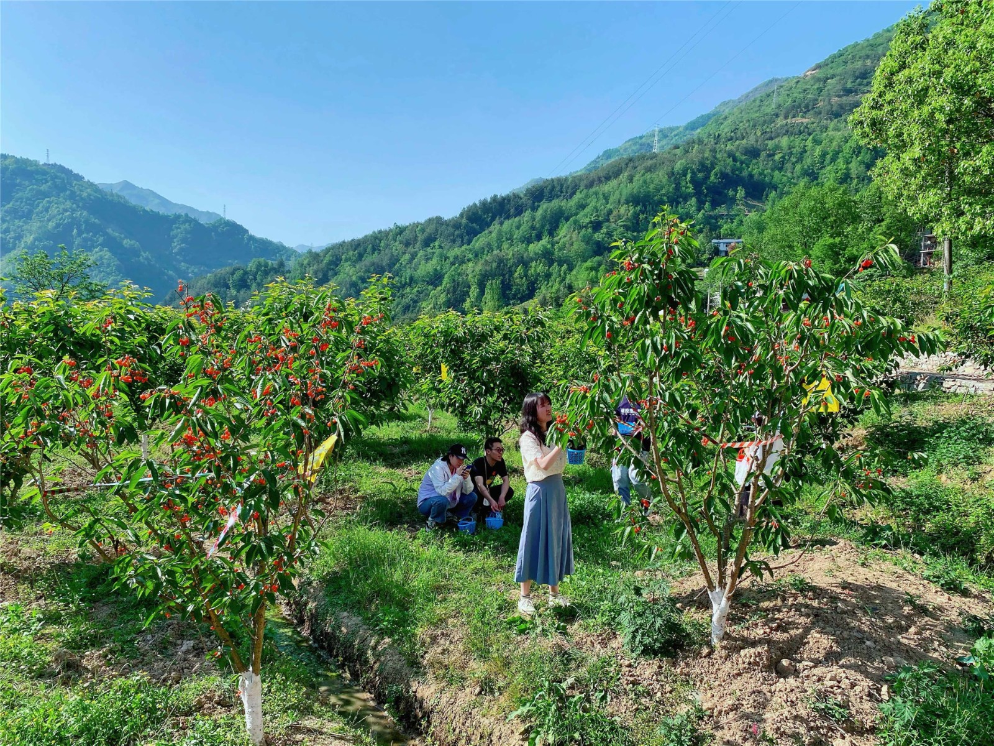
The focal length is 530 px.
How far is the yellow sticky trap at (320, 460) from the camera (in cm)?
291.0
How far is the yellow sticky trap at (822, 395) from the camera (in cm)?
288.7
